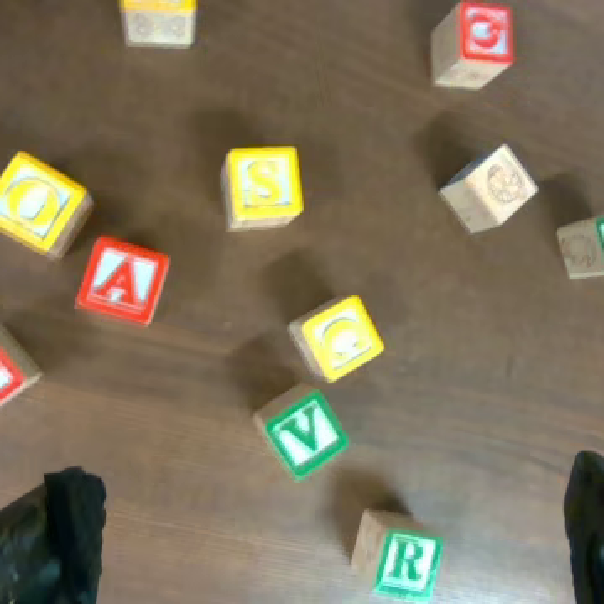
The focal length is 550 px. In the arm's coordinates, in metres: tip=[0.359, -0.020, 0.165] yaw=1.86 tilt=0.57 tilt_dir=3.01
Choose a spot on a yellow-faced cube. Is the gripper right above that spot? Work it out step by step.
Yellow-faced cube: pixel (260, 170)
Going straight down, the gripper lands at: (221, 393)
Gap right in the image ≈ 0.013 m
Gap up in the image ≈ 0.102 m
Image right, in the arm's axes = (cos(yaw), sin(yaw)) = (cos(1.86), sin(1.86)) = (-0.285, 0.958)
Image up, in the arm's axes = (-sin(yaw), cos(yaw)) = (-0.958, -0.285)
Move = gap right × image right + gap up × image up = 0.013 × (-0.285, 0.958) + 0.102 × (-0.958, -0.285) = (-0.101, -0.017) m
Goal = tip + move = (0.359, -0.020) + (-0.101, -0.017) = (0.258, -0.037) m
Length of the move = √((-0.101)² + (-0.017)²) = 0.102 m
Lined up (within 0.02 m)? 0.102 ≥ 0.02, so no
